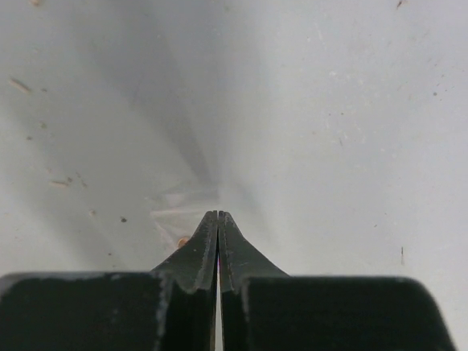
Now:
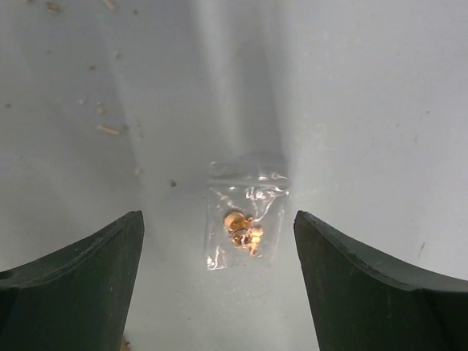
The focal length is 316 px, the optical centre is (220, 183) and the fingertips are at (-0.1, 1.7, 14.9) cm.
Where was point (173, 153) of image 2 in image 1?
[114, 194]
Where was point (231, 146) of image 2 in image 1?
[160, 180]
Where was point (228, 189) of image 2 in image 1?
[170, 218]
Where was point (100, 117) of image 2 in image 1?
[48, 175]
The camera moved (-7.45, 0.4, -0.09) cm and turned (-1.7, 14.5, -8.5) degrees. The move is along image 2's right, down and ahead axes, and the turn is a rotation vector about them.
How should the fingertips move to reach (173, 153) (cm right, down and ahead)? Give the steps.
Match in image 1: (114, 194)
Lens distortion: small
Without the rotation = (114, 194) rotated by (1.7, -14.5, 8.5) degrees = (15, 161)
Shift in x = 15 - 173 = -158 px
Pixels from centre = 15 - 220 = -205 px
Depth = (focal length × move right - pixels from centre × move ahead) / shift = (316 × (-7.45) - (-205) × (-0.09)) / (-158) = (-2354.2 - 18.45) / (-158) = -2372.65 / (-158) = 15.0 cm
Right of the camera = (x - centre x) × depth / focal length = (173 - 220) × 15.0 / 316 = -2.2 cm
Down from the camera = (y - centre y) × depth / focal length = (153 - 183) × 15.0 / 316 = -1.4 cm
Offset = (right, down, depth) - fingertips = (-2.2, -1.4, 15.0) - (-0.1, 1.7, 14.9) = (-2.1, -3.1, 0.1) cm
Would the fingertips close on that exact spot? no
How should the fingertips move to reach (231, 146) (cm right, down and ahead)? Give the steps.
Match in image 1: (160, 180)
Lens distortion: small
Without the rotation = (160, 180) rotated by (1.7, -14.5, 8.5) degrees = (73, 154)
Shift in x = 73 - 231 = -158 px
Pixels from centre = 73 - 220 = -147 px
Depth = (focal length × move right - pixels from centre × move ahead) / shift = (316 × (-7.45) - (-147) × (-0.09)) / (-158) = (-2354.2 - 13.23) / (-158) = -2367.43 / (-158) = 15.0 cm
Right of the camera = (x - centre x) × depth / focal length = (231 - 220) × 15.0 / 316 = 0.5 cm
Down from the camera = (y - centre y) × depth / focal length = (146 - 183) × 15.0 / 316 = -1.8 cm
Offset = (right, down, depth) - fingertips = (0.5, -1.8, 15.0) - (-0.1, 1.7, 14.9) = (0.6, -3.5, 0.1) cm
Would the fingertips close on that exact spot? no
